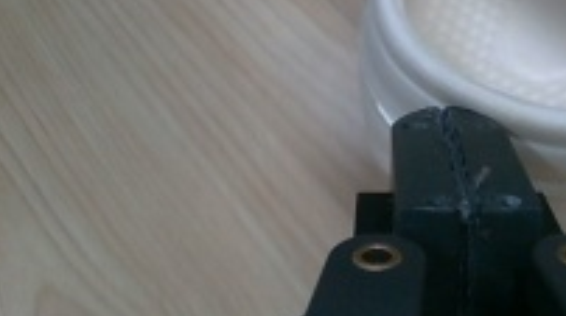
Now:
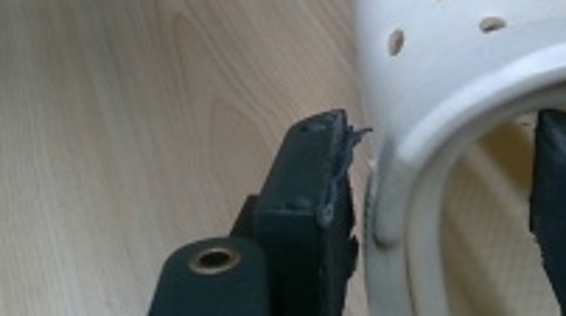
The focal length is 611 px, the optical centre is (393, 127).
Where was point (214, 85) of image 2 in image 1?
[39, 262]
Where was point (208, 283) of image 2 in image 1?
on the gripper
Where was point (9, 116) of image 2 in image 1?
out of view
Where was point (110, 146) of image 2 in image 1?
out of view
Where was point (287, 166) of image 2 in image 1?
on the gripper
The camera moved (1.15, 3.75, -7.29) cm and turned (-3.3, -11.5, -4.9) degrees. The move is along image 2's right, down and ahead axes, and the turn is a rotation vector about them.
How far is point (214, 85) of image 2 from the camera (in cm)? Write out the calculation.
Same point in image 1: (39, 262)
Lens distortion: small
Without the rotation = (39, 262) rotated by (3.3, 11.5, 4.9) degrees = (182, 193)
Disparity in y = 193 - 85 = 108 px
Pixels from centre = 193 - 127 = 66 px
Depth = (focal length * move down - pixels from centre * move ahead) / disparity = (611 * 3.75 - 66 * (-7.29)) / 108 = (2291.25 - (-481.14)) / 108 = 2772.39 / 108 = 25.7 cm
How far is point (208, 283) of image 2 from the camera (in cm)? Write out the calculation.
Same point in image 1: it moves with the camera, so can't triangulate
Depth ~ 6.6 cm
